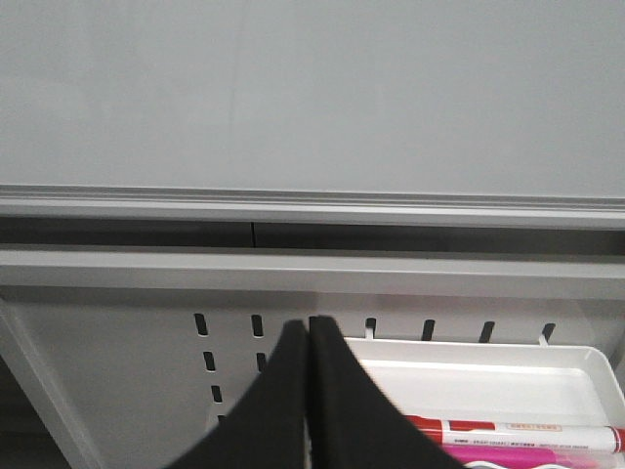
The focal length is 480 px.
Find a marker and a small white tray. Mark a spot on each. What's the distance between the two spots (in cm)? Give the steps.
Marker: at (445, 432), depth ≈ 30.7 cm
Small white tray: at (561, 385), depth ≈ 31.0 cm
Offset in the image plane ≈ 8.0 cm
Depth offset = 31.0 − 30.7 = 0.3 cm
Straight-line distance = √(offset in the image plane² + depth offset²) = √(8.0² + 0.3²) = 8.0 cm
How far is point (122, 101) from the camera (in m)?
0.248
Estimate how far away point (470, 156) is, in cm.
27.5
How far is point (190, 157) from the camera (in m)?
0.269
